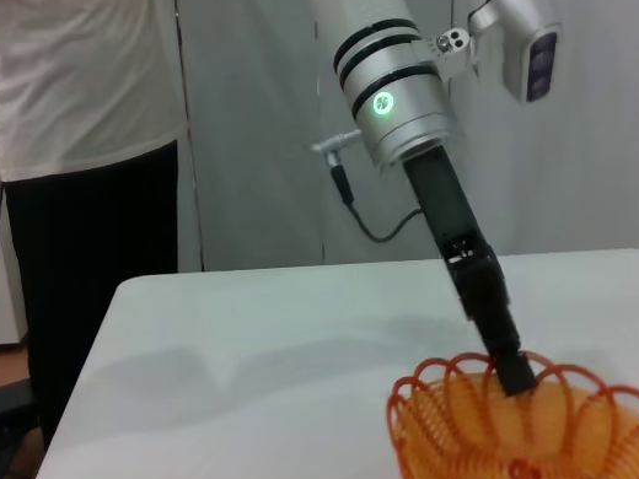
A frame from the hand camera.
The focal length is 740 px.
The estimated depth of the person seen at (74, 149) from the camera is 1.12 m.
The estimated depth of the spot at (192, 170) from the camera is 1.98 m.
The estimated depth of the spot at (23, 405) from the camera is 1.64 m.
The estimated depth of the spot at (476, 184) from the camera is 1.74 m.
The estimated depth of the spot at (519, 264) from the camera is 0.80 m.
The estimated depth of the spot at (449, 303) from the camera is 0.70 m.
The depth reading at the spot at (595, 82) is 1.18 m.
